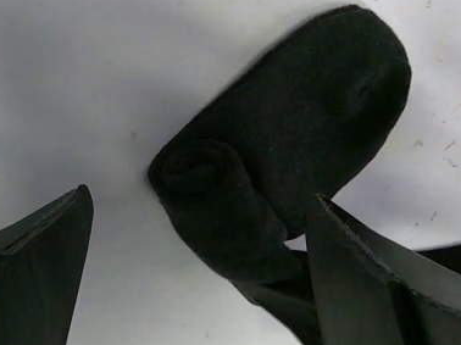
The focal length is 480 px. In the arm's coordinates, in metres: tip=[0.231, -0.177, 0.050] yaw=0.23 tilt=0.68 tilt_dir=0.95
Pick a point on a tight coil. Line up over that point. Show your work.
Tight coil: at (209, 190)
Spot straight below the gripper: (143, 149)
Offset right in the image ≈ 0.017 m
Offset up in the image ≈ -0.013 m
Image right, in the arm's axes = (cos(yaw), sin(yaw)) = (cos(0.23), sin(0.23)) = (0.974, 0.228)
Image up, in the arm's axes = (-sin(yaw), cos(yaw)) = (-0.228, 0.974)
Move = offset right · image right + offset up · image up = 0.017 · (0.974, 0.228) + (-0.013) · (-0.228, 0.974) = (0.020, -0.009) m
Target = tip + move = (0.231, -0.177) + (0.020, -0.009) = (0.251, -0.186) m
Distance to move = √(0.020² + (-0.009)²) = 0.022 m
Lined up before moving (within 0.02 m)? 0.022 ≥ 0.02, so no
